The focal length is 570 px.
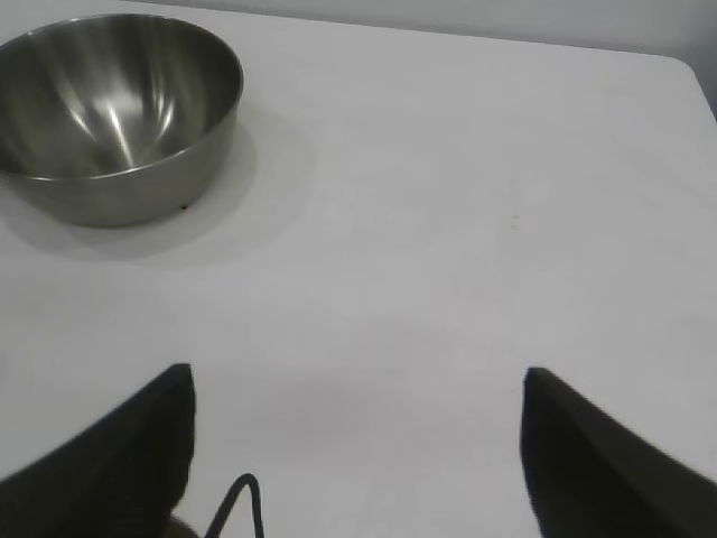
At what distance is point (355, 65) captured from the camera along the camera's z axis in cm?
56.9

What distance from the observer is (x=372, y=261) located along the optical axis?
403 millimetres

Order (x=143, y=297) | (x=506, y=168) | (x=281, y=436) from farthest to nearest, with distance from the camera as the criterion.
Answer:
(x=506, y=168)
(x=143, y=297)
(x=281, y=436)

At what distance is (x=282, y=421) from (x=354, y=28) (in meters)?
0.447

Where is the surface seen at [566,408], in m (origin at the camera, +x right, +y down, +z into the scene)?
(0.036, 0.027, 0.102)

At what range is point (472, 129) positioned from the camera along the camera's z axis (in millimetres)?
509

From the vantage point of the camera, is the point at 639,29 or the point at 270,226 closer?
the point at 270,226

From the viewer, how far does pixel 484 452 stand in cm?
31.8

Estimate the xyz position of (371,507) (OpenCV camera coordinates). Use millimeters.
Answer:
(5, 129, 297)

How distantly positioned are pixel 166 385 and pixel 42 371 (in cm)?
27.6

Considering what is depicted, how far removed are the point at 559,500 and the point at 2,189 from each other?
45.3 centimetres

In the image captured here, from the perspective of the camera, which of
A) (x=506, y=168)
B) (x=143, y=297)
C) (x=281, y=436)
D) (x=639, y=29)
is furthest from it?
(x=639, y=29)

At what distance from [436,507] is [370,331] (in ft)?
0.363

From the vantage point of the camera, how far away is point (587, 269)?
408 millimetres

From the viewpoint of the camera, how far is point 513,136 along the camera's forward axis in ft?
1.656

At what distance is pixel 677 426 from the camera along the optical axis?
33.4 cm

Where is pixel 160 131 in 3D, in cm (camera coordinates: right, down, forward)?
(-16.5, -10.2, 47.4)

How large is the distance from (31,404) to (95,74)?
0.267m

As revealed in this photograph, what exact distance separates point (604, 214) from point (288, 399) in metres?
0.280

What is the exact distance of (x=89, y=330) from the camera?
356 millimetres

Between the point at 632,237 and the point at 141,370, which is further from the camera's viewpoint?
the point at 632,237

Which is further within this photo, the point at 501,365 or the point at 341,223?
the point at 341,223

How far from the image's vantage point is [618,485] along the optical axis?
8.4 cm
